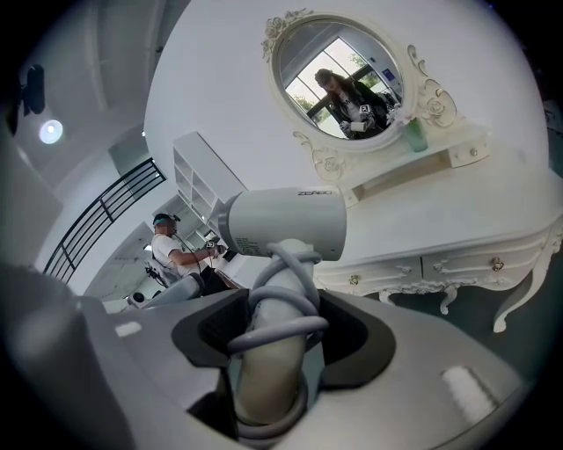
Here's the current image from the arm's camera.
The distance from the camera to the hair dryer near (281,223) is 11 centimetres.
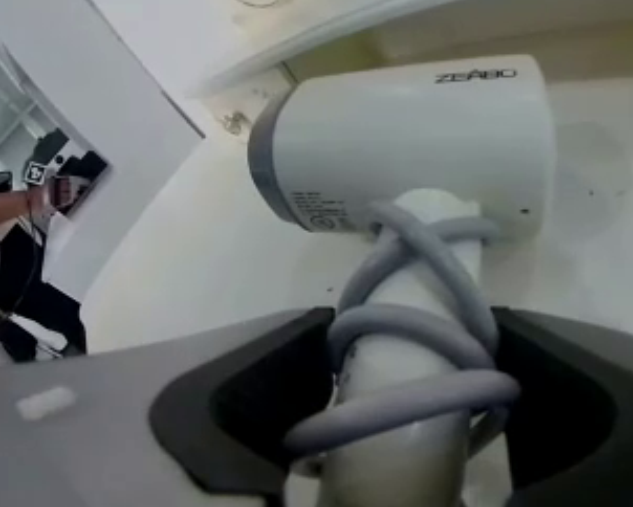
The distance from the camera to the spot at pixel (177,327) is 25 centimetres.
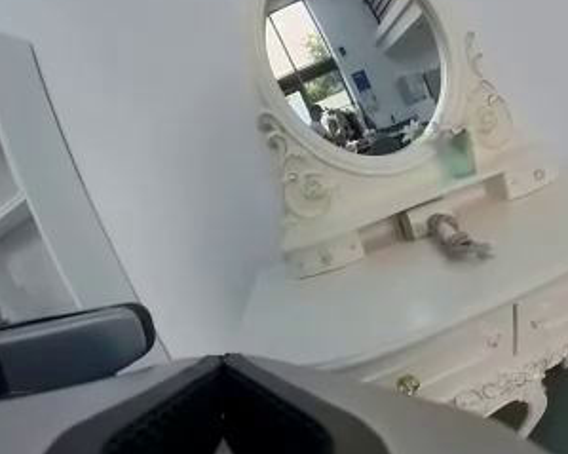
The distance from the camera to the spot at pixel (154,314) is 98 centimetres.
